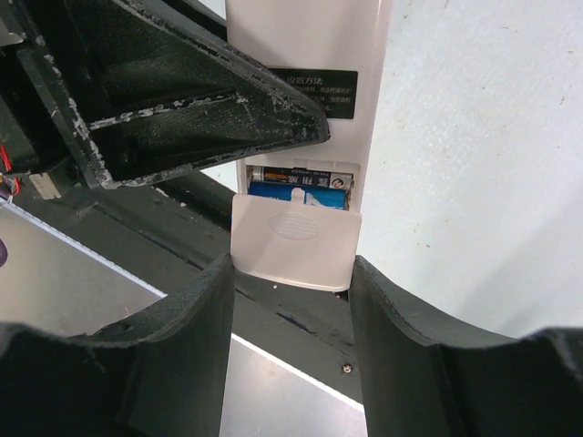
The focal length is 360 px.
Question: Given the spot at pixel (70, 128) and the dark blue-purple battery at (273, 190), return the one farther from the camera.
(A) the spot at pixel (70, 128) (B) the dark blue-purple battery at (273, 190)
Answer: B

Question: Quick one: depth of the spot at pixel (319, 201)?
(A) 13.5 cm (B) 32.8 cm (C) 21.1 cm
Answer: A

Question: Is the spot at pixel (290, 96) less than 9 cm from the camera?
(A) No (B) Yes
Answer: A

Question: is the spot at pixel (230, 182) closer than 62 cm to the camera
(A) No (B) Yes
Answer: B

Question: Need depth of the spot at pixel (482, 313) from the camera.
(A) 64.6 cm (B) 210.0 cm (C) 35.8 cm (D) 116.5 cm
Answer: C

Question: Say how much deeper the spot at pixel (188, 186) sits than the spot at pixel (426, 162).
(A) 5.8 cm (B) 11.6 cm (C) 23.4 cm (D) 2.9 cm
Answer: A

Question: Compute the norm of the vector from the dark blue-purple battery at (273, 190) to the spot at pixel (319, 201).
Answer: 1.9 cm

